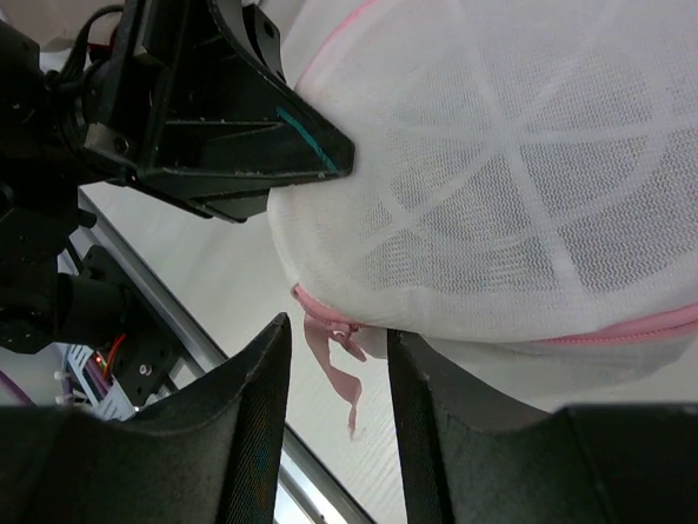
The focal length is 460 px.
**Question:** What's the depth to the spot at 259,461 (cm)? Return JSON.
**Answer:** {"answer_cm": 9.0}

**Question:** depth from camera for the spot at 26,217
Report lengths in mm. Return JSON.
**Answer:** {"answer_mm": 247}

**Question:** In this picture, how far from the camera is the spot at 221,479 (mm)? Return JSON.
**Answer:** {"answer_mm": 64}

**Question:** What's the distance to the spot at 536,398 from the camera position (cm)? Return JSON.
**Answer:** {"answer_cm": 24.6}

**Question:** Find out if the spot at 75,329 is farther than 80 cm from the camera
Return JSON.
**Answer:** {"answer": false}

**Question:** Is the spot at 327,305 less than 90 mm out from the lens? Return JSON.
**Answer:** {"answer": false}

